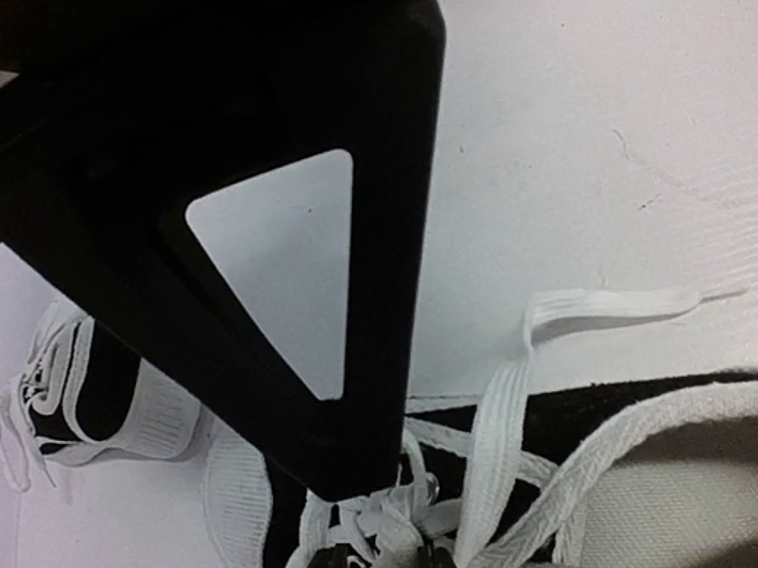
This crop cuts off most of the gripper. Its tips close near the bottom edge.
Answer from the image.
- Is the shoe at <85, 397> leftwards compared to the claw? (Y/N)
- Y
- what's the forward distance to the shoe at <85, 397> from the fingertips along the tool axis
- Approx. 108 millimeters
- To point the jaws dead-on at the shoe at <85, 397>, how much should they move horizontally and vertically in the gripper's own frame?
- 147 millimeters to the left; 40 millimeters down
